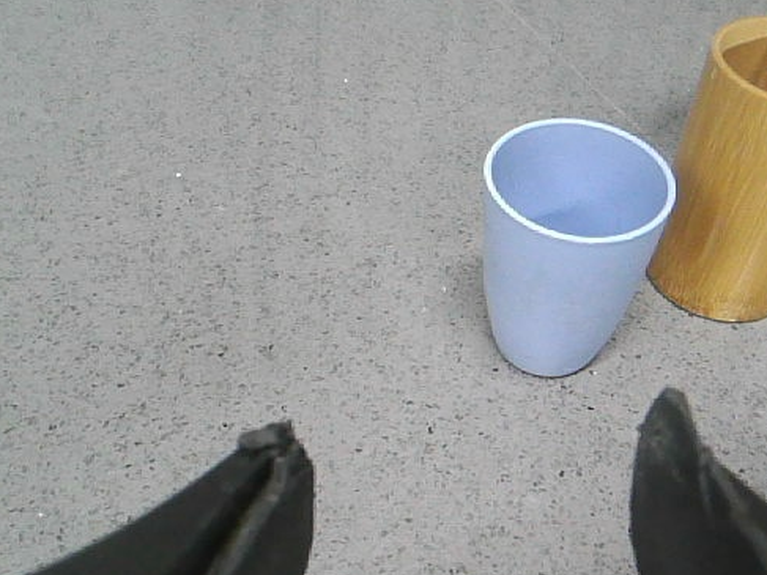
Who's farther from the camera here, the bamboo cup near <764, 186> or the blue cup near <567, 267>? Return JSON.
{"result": "bamboo cup"}

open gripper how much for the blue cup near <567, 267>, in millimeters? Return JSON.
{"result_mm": 71}

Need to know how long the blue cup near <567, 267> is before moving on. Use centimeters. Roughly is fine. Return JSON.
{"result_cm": 11}

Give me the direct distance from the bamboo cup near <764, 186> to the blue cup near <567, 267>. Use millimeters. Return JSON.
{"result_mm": 110}

